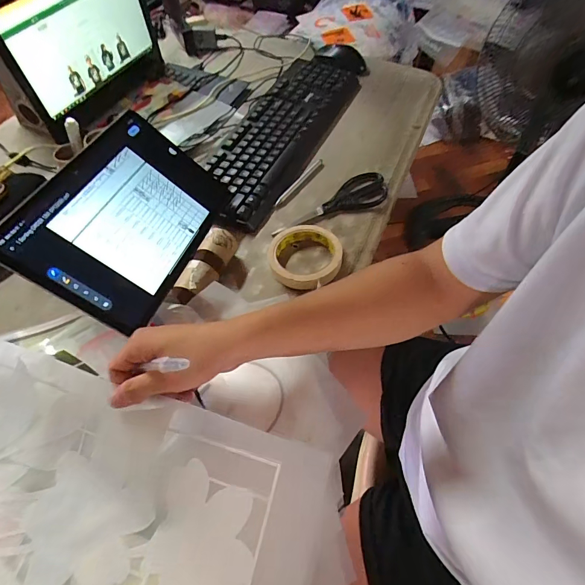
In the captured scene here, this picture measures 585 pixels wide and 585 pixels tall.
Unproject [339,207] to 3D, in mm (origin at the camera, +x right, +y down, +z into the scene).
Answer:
(71, -127, 551)

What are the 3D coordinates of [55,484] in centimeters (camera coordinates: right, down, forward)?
(-21.6, 17.5, 33.5)

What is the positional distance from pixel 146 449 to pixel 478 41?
2.183 metres

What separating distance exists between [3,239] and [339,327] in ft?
1.092

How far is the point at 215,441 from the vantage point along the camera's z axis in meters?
0.314

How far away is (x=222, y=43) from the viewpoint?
0.839 meters

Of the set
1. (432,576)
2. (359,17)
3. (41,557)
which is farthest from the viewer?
(359,17)

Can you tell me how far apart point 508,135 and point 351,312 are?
6.530 ft

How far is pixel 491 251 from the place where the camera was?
30.7 cm

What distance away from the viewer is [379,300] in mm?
362

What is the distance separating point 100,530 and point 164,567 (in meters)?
0.065

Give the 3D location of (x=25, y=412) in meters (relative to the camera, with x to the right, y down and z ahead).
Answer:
(-0.262, 0.118, 0.362)

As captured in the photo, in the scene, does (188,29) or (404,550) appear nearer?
(404,550)

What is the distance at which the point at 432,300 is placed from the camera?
35.8cm

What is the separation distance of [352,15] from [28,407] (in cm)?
119.5

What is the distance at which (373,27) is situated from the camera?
1.023m

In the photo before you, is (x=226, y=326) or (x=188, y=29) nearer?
(x=226, y=326)

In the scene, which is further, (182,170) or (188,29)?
(188,29)

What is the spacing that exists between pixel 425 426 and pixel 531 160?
33.9cm

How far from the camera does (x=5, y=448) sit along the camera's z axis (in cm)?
35.4

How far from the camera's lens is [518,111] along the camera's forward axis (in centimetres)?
176.1

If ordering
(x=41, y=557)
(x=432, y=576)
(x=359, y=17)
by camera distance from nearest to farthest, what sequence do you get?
(x=41, y=557), (x=432, y=576), (x=359, y=17)

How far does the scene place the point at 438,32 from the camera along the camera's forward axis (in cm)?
188.7
